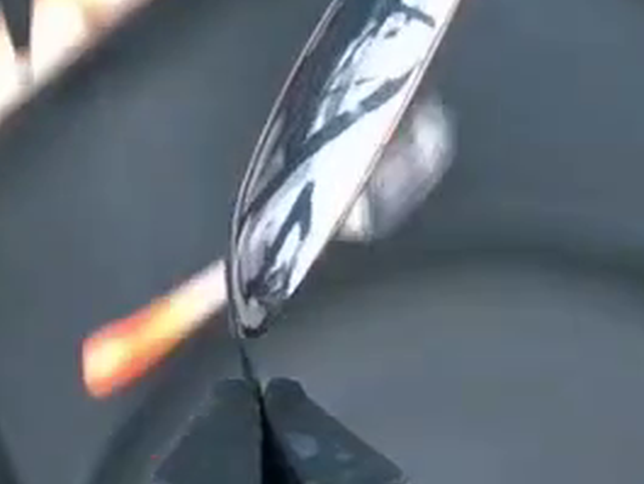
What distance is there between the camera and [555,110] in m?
0.299

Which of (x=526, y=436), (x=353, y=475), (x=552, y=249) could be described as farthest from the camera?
(x=552, y=249)

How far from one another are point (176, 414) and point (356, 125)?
0.182 metres

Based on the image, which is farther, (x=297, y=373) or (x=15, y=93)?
(x=15, y=93)

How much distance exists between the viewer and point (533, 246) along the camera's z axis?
26.9cm

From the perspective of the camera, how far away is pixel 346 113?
4.13 inches

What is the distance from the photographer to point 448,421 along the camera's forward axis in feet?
0.829

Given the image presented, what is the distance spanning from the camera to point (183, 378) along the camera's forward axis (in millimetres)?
266

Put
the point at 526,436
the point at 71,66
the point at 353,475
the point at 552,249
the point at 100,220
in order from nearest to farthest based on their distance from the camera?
1. the point at 353,475
2. the point at 526,436
3. the point at 552,249
4. the point at 100,220
5. the point at 71,66

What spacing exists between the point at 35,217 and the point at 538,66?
22.8 cm

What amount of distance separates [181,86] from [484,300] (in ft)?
0.604

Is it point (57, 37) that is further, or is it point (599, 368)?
point (57, 37)

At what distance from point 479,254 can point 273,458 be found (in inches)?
7.51

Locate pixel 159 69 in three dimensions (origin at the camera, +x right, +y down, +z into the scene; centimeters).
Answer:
(-8.0, -8.4, 37.7)

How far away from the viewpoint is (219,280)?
310 millimetres

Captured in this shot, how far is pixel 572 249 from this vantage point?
26.6 cm

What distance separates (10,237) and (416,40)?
306 mm

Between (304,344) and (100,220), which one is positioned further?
(100,220)

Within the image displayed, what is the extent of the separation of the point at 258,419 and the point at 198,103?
28.9 cm

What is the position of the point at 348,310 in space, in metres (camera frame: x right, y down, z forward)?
(0.008, 0.023, 0.268)

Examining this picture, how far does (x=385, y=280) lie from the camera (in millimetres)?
265

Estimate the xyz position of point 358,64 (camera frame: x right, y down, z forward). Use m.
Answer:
(0.004, -0.023, 0.105)

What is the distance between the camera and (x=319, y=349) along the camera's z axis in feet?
0.885
